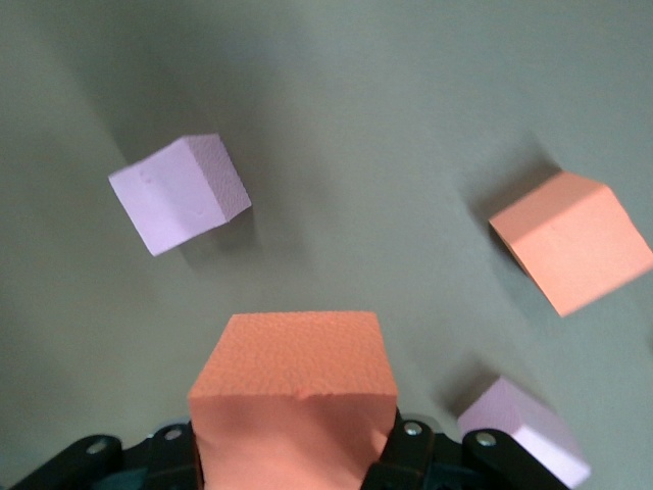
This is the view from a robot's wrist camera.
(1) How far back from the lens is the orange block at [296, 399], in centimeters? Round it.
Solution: 11 centimeters
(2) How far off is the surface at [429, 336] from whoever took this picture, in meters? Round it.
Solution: 0.33 meters
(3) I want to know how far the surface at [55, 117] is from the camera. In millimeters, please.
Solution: 317 millimeters
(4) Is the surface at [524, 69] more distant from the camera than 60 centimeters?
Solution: no
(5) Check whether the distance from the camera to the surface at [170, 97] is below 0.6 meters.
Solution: yes
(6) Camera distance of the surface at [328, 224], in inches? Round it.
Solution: 12 inches
